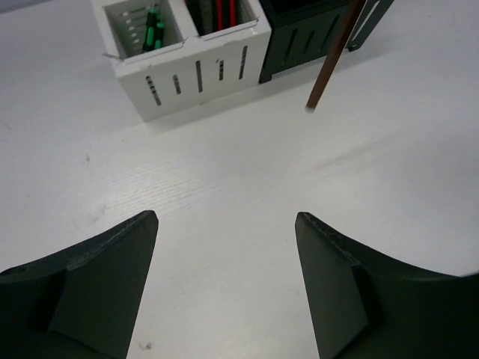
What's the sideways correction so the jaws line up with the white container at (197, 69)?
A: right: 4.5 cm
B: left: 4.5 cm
B
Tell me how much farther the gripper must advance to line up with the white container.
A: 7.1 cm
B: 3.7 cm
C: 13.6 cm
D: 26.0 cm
D
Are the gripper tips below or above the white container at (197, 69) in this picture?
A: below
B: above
A
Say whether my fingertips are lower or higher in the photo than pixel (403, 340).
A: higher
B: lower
A
